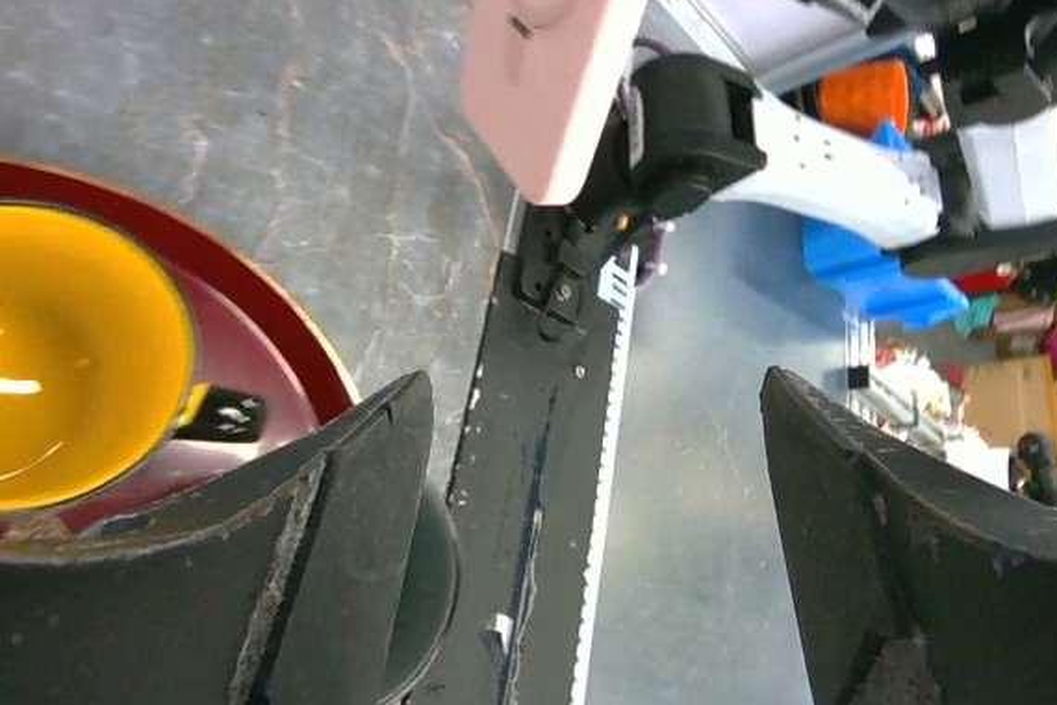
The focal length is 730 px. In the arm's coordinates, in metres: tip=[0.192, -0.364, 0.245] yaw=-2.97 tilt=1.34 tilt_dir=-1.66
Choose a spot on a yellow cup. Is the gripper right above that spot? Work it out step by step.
Yellow cup: at (75, 357)
Where the gripper would land: (194, 471)
Offset right in the picture ≈ -0.054 m
Offset up in the picture ≈ 0.037 m
Picture right, in the arm's axes = (cos(yaw), sin(yaw)) = (cos(-2.97), sin(-2.97)) = (-0.985, -0.171)
Picture up, in the arm's axes = (-sin(yaw), cos(yaw)) = (0.171, -0.985)
Move = offset right × picture right + offset up × picture up = -0.054 × (-0.985, -0.171) + 0.037 × (0.171, -0.985) = (0.060, -0.027) m
New position = tip + move = (0.192, -0.364) + (0.060, -0.027) = (0.252, -0.391) m
Distance to move = √(0.060² + (-0.027)²) = 0.066 m
Lined up (within 0.02 m)? 0.066 ≥ 0.02, so no
